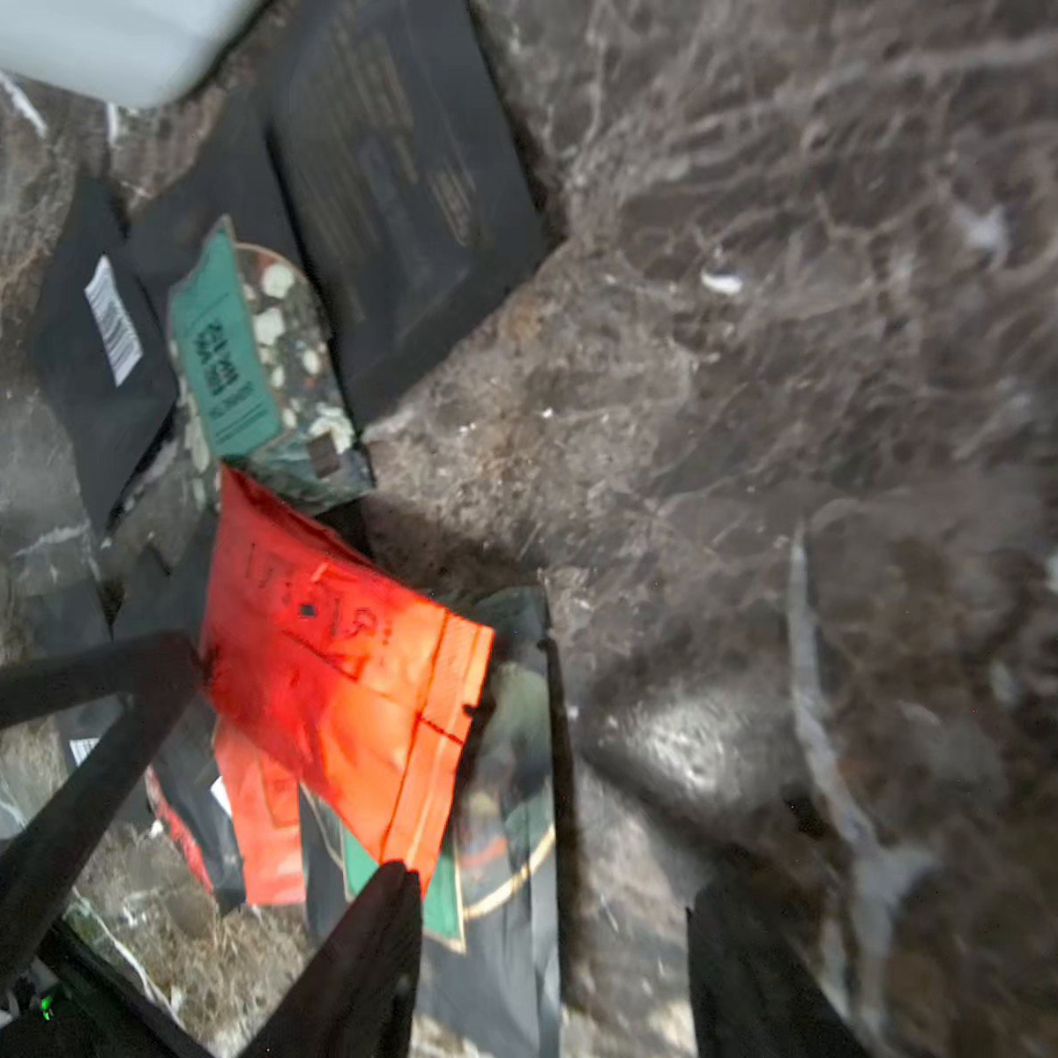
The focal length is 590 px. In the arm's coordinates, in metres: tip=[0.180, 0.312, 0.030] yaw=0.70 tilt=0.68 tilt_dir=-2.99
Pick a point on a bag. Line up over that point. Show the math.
Bag: at (346, 670)
Spot straight below the gripper: (606, 823)
Error right in the picture ~ -0.050 m
Error up in the picture ~ 0.023 m
Picture right, in the arm's axes = (cos(yaw), sin(yaw)) = (cos(0.70), sin(0.70)) = (0.765, 0.644)
Picture up, in the arm's axes = (-sin(yaw), cos(yaw)) = (-0.644, 0.765)
Move = error right * picture right + error up * picture up = -0.050 * (0.765, 0.644) + 0.023 * (-0.644, 0.765) = (-0.053, -0.015) m
Target = tip + move = (0.180, 0.312) + (-0.053, -0.015) = (0.127, 0.297) m
Length of the move = sqrt((-0.053)**2 + (-0.015)**2) = 0.055 m
Lined up to begin with (within 0.02 m)? 0.055 >= 0.02, so no
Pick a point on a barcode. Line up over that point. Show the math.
Barcode: at (116, 328)
Spot straight below the gripper: (606, 823)
Error right in the picture ~ -0.169 m
Error up in the picture ~ 0.099 m
Picture right, in the arm's axes = (cos(yaw), sin(yaw)) = (cos(0.70), sin(0.70)) = (0.765, 0.644)
Picture up, in the arm's axes = (-sin(yaw), cos(yaw)) = (-0.644, 0.765)
Move = error right * picture right + error up * picture up = -0.169 * (0.765, 0.644) + 0.099 * (-0.644, 0.765) = (-0.193, -0.033) m
Target = tip + move = (0.180, 0.312) + (-0.193, -0.033) = (-0.013, 0.279) m
Length of the move = sqrt((-0.193)**2 + (-0.033)**2) = 0.196 m
Lined up to begin with (within 0.02 m)? 0.196 >= 0.02, so no
